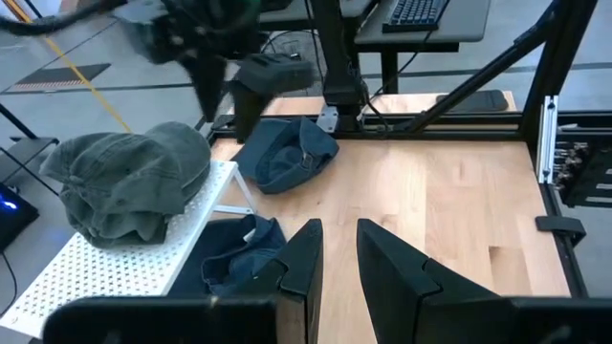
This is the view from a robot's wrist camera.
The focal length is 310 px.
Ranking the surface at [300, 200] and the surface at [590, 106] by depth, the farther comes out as the surface at [590, 106].
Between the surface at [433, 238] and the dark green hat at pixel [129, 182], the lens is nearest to the dark green hat at pixel [129, 182].
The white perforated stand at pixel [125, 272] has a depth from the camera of 41.9 cm.
